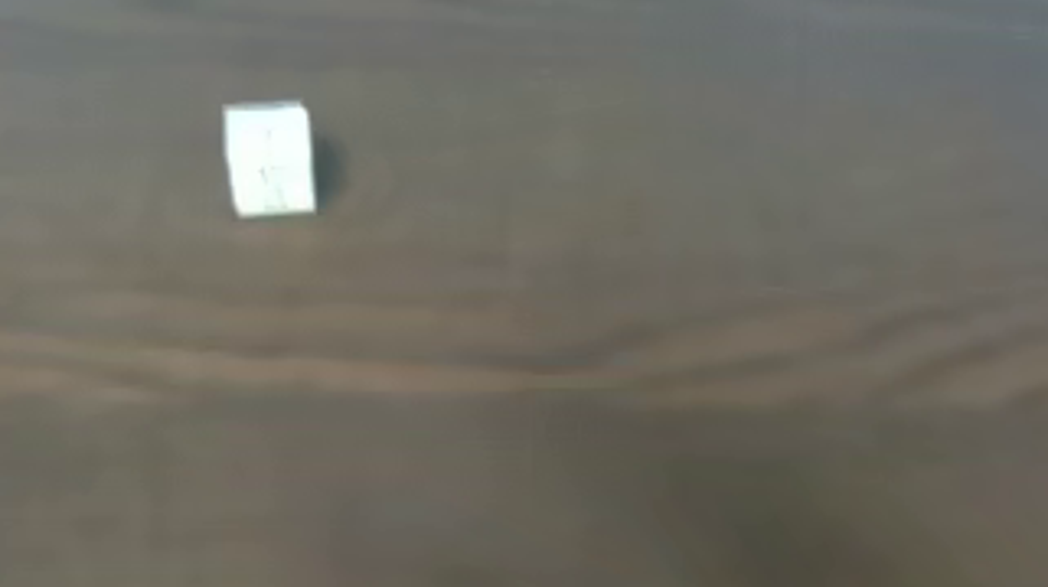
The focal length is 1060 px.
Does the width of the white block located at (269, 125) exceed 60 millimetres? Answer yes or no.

no

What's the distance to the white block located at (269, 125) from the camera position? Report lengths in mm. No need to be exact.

396 millimetres, roughly.

